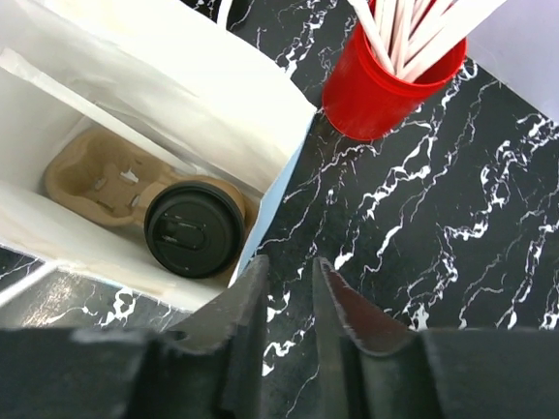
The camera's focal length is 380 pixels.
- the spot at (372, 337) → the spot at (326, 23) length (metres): 0.515
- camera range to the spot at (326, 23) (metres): 0.507
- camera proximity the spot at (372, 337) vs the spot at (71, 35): spot at (372, 337)
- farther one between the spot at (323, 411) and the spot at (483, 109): spot at (483, 109)
